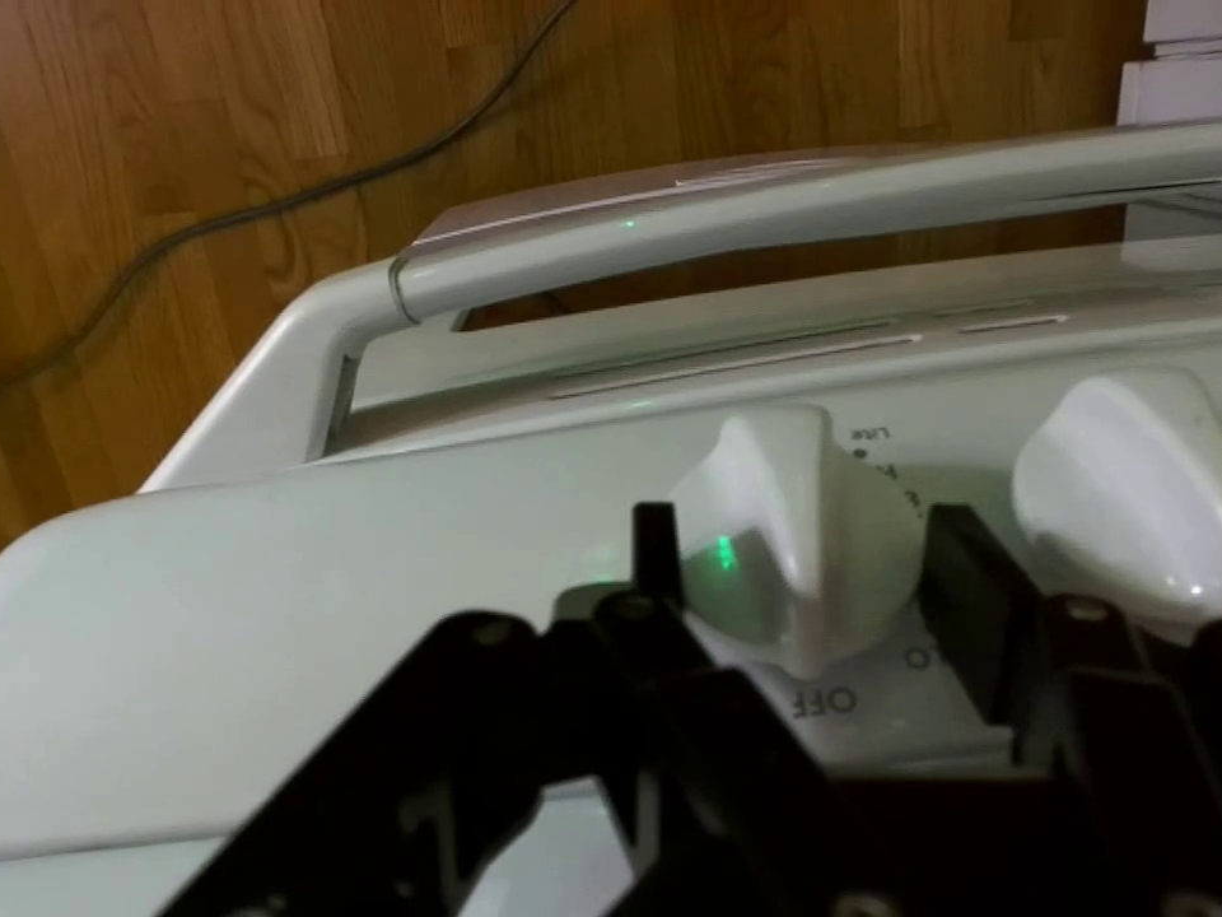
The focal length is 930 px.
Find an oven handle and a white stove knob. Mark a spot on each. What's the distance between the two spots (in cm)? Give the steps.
Oven handle: pixel (255, 434), depth ≈ 25.9 cm
White stove knob: pixel (798, 524), depth ≈ 15.8 cm
Gap in the image plane ≈ 13.3 cm
Depth gap = 25.9 - 15.8 = 10.1 cm
Straight-line distance = sqrt(gap in the image plane^2 + depth gap^2) = sqrt(13.3^2 + 10.1^2) = 16.7 cm
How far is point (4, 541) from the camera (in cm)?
114.2
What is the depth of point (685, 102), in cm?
97.4
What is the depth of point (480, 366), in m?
0.317
